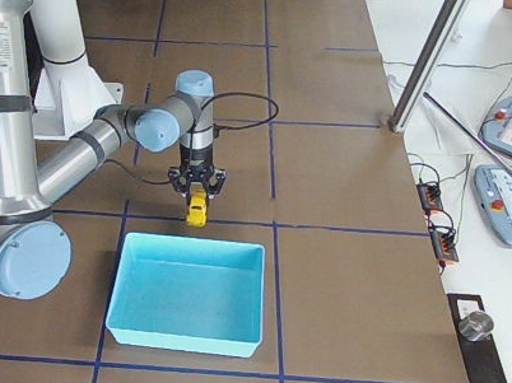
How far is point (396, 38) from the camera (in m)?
1.905
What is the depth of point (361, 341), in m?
1.056
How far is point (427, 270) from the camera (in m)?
1.159
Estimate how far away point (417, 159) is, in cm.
149.7
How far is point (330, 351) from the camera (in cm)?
103.9
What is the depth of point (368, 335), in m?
1.062
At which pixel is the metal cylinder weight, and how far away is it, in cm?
(478, 325), 109.5 cm
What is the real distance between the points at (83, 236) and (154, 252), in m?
0.202
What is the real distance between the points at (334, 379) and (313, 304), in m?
0.178
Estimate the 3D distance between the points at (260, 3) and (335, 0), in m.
0.303
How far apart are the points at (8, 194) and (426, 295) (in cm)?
96.2
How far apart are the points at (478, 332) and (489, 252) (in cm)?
34.1
